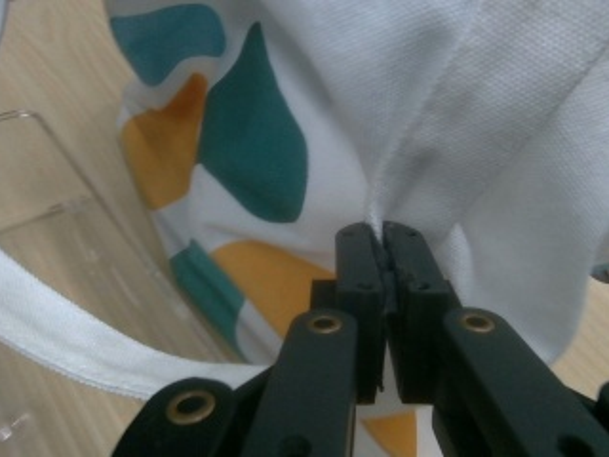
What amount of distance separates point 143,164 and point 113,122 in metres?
0.084

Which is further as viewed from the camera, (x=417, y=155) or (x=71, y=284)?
(x=71, y=284)

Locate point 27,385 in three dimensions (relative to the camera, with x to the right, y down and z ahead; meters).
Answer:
(-0.143, 0.082, 0.224)

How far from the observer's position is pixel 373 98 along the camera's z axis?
103 mm

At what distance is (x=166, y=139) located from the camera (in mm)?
275

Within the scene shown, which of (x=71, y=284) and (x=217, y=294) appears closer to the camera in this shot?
(x=217, y=294)

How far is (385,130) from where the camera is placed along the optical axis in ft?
0.344

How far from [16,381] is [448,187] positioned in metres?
0.239

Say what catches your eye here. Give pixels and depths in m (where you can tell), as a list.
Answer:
- tote bag (507, 124): 0.089 m
- strap (37, 315)

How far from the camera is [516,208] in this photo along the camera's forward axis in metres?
0.100

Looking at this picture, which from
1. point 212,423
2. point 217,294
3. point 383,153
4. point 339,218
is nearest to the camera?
point 212,423

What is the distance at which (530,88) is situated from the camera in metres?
0.089

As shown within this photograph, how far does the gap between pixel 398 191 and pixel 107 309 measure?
21.1 cm

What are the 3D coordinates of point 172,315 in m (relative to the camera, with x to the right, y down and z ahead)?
(-0.080, 0.053, 0.258)

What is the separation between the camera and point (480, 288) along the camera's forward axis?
12.4 centimetres

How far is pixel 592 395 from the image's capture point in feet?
0.868

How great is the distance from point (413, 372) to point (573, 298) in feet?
0.175

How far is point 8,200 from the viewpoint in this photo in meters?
0.293
